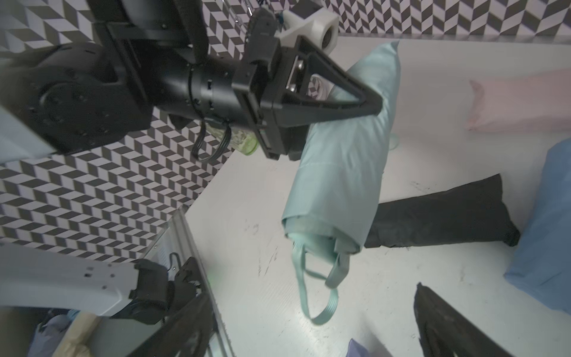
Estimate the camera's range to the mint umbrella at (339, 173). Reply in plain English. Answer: The camera is separated from the mint umbrella at (339, 173) by 13.6 centimetres.
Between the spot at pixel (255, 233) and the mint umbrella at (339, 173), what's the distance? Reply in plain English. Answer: Between the spot at pixel (255, 233) and the mint umbrella at (339, 173), the distance is 35.6 centimetres.
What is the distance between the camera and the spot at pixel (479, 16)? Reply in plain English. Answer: From where the picture was taken, the spot at pixel (479, 16) is about 36.0 centimetres away.
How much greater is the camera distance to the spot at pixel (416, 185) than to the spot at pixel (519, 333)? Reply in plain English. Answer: Depth-wise, the spot at pixel (416, 185) exceeds the spot at pixel (519, 333) by 11.2 centimetres.
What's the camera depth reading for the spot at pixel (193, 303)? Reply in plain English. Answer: From the lens, the spot at pixel (193, 303) is about 8.7 centimetres away.
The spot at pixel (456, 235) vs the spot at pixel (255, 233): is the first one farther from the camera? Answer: No
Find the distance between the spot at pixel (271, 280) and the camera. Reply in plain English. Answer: The spot at pixel (271, 280) is at a depth of 37.4 centimetres.
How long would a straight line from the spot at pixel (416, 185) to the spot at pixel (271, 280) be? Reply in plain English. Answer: The straight-line distance between the spot at pixel (416, 185) and the spot at pixel (271, 280) is 29.3 centimetres.
